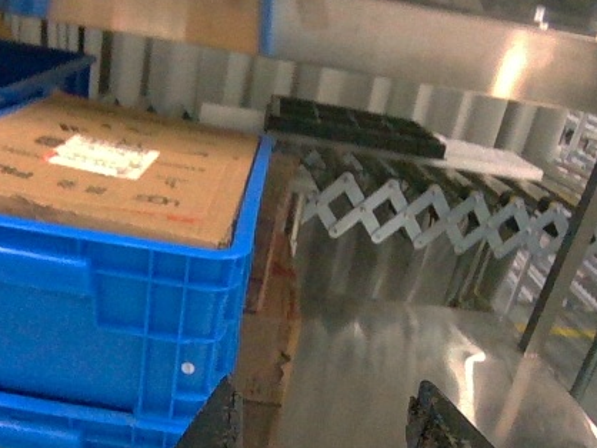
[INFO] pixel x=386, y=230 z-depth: 142.9 centimetres
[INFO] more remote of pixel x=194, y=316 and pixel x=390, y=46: pixel x=390, y=46
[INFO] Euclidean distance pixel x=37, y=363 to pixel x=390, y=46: 48.3 centimetres
